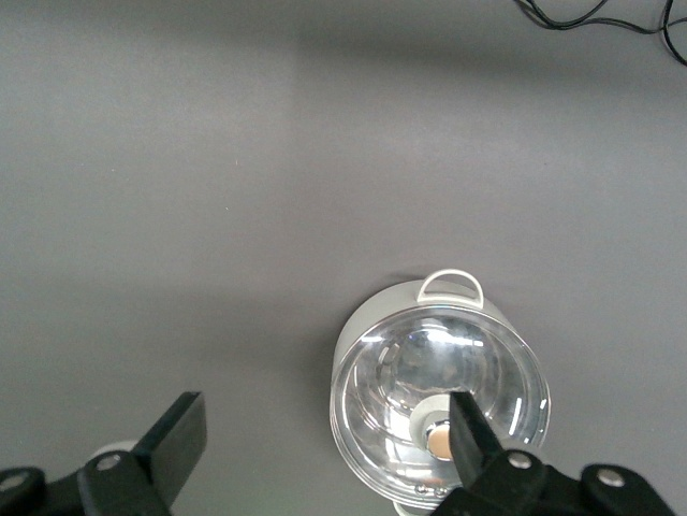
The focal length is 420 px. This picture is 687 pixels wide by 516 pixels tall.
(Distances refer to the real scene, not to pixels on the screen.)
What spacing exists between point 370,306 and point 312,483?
30.8cm

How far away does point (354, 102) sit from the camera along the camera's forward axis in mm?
534

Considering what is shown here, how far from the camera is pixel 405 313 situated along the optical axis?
0.448 metres

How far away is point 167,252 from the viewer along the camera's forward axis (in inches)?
22.67

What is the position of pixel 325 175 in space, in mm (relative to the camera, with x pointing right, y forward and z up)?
(-27, 550, 111)

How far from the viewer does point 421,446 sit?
41.8 centimetres

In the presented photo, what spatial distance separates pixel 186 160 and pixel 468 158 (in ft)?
1.226

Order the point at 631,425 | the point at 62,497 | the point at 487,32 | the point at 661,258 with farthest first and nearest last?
the point at 631,425, the point at 661,258, the point at 487,32, the point at 62,497

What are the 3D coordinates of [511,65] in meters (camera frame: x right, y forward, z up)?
(0.208, 0.519, 0.245)

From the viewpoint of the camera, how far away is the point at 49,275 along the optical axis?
1.932 feet

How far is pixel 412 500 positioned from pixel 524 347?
212 mm

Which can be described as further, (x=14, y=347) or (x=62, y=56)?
(x=14, y=347)

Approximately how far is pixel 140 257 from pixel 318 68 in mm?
353

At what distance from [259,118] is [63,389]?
49.5cm

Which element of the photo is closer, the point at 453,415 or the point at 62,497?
the point at 62,497

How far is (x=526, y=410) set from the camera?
49.1 cm

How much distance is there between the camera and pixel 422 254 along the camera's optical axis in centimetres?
56.2

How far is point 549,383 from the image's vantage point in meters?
0.583

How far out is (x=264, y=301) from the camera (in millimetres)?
582

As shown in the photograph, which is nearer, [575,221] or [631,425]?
[575,221]

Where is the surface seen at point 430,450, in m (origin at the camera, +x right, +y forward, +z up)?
(0.082, 0.400, -0.185)

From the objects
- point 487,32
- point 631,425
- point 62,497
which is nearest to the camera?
point 62,497

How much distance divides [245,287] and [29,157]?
0.343m
